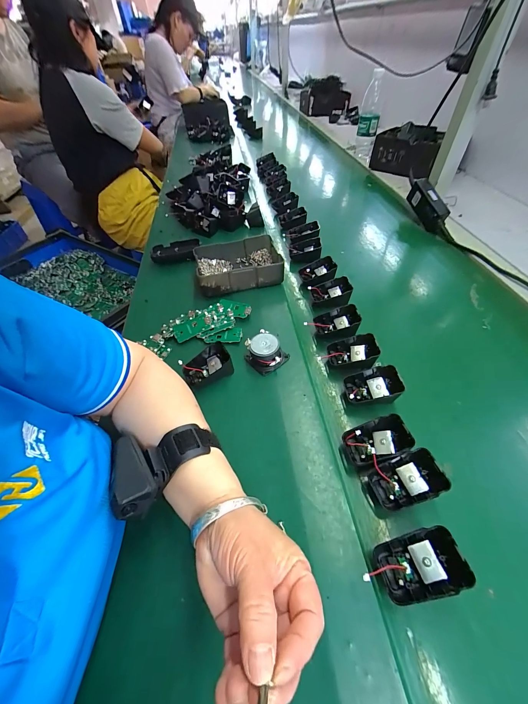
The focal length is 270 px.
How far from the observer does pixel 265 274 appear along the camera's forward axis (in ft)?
1.66

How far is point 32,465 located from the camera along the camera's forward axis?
7.11 inches

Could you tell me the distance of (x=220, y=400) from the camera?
374 millimetres

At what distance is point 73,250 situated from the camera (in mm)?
1081

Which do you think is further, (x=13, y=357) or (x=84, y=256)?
(x=84, y=256)

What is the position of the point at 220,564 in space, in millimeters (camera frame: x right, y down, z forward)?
(-29, 141, 182)

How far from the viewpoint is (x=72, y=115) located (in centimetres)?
100.7

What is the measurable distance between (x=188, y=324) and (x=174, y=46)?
2574 mm

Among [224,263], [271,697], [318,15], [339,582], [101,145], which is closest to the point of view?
[271,697]

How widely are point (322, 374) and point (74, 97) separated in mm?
1293

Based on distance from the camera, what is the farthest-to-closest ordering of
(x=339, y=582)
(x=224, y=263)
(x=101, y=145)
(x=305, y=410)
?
1. (x=101, y=145)
2. (x=224, y=263)
3. (x=305, y=410)
4. (x=339, y=582)

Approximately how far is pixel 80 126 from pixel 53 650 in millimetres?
1439

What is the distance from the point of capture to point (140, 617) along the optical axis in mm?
249

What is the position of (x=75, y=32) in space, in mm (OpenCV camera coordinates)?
(-629, -1066, 917)

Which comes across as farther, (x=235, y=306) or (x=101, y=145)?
(x=101, y=145)

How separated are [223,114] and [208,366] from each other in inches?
60.10

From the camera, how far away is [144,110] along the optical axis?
4.121 feet

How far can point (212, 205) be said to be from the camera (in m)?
0.70

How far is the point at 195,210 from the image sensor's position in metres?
0.70

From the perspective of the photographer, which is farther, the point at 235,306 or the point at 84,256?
the point at 84,256

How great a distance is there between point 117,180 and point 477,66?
117.5 centimetres

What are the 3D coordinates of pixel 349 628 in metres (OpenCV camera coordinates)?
(0.071, 0.231, 0.230)

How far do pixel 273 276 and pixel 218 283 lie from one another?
104mm
